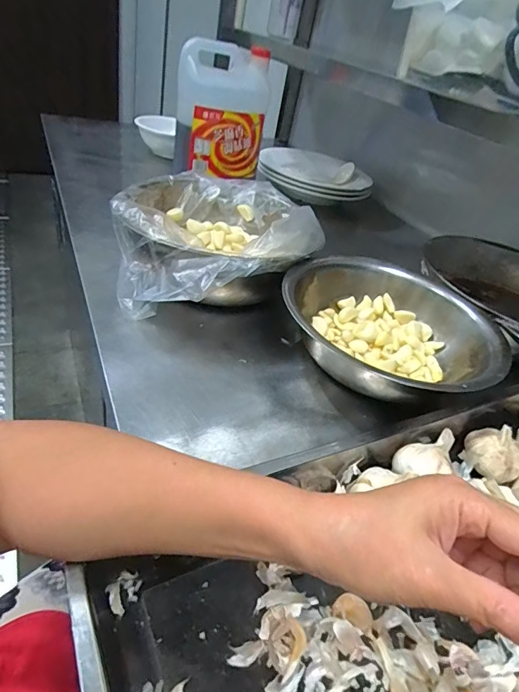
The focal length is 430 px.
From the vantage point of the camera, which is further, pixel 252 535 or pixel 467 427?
pixel 467 427

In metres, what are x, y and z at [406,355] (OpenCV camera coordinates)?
(0.195, 0.013, 0.573)

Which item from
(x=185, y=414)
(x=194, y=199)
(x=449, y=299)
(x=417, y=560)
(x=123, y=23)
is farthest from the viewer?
(x=123, y=23)

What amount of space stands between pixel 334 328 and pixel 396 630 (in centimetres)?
36.9

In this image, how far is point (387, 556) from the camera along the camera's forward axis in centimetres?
20.5

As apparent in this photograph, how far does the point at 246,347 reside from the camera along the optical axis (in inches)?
22.48

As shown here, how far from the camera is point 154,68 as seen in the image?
7.037 feet

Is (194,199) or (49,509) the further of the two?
(194,199)

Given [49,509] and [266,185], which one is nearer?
[49,509]

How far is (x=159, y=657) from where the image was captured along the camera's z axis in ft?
0.92

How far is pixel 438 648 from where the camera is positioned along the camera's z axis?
31.7 cm

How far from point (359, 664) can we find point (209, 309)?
43.6 centimetres

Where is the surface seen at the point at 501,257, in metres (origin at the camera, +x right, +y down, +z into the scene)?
(0.429, -0.157, 0.769)

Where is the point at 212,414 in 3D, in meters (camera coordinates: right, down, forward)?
(-0.051, 0.075, 0.473)

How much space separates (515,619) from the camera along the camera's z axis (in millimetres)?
195

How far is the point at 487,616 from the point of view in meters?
0.20

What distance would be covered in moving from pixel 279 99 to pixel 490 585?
1.65m

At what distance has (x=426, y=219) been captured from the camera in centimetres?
133.1

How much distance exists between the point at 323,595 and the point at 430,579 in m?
0.16

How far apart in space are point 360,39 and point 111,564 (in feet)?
5.23

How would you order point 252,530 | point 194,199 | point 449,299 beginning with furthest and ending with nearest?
point 194,199 > point 449,299 > point 252,530

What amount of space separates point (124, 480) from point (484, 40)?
610 millimetres

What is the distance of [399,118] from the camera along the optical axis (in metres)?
1.19
